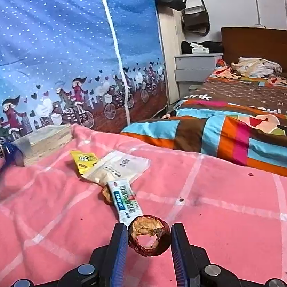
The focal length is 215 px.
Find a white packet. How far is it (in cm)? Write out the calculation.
Location: (117, 168)
Edges: (87, 170), (149, 163)
Size in pixels = sqrt((149 - 87)^2 + (170 - 163)^2) = 62 px
True size ≈ 7.8 cm
Distance = focal length * true size / size in pixels = 215 * 7.8 / 62 = 27.0 cm
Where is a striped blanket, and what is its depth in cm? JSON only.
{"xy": [270, 144], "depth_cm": 46.5}
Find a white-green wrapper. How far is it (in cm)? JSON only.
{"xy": [125, 201], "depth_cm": 20.5}
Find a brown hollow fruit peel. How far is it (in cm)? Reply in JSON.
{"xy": [144, 227], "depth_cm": 12.4}
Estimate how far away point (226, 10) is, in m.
1.701
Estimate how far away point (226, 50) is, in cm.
186.1
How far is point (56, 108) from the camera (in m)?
0.838
